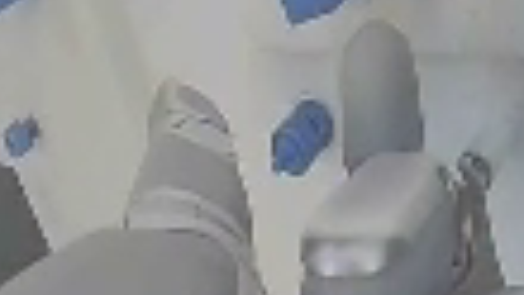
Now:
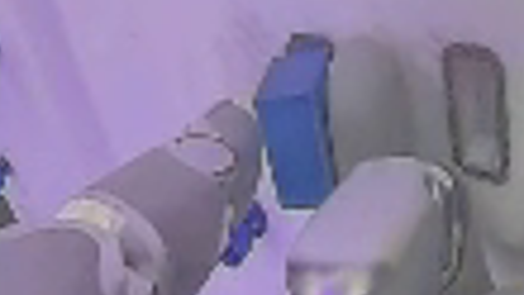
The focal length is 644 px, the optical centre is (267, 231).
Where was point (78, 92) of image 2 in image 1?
[124, 23]
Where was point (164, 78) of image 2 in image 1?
out of view
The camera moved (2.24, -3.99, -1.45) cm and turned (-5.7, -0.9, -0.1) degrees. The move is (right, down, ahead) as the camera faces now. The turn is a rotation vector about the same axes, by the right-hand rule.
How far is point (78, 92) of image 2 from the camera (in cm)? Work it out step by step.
Same point in image 1: (124, 23)
Lens distortion: too large to triangulate
Depth ≈ 22.8 cm
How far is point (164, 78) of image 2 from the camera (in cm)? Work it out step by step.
Same point in image 1: out of view, so can't triangulate
Depth ≈ 18.7 cm
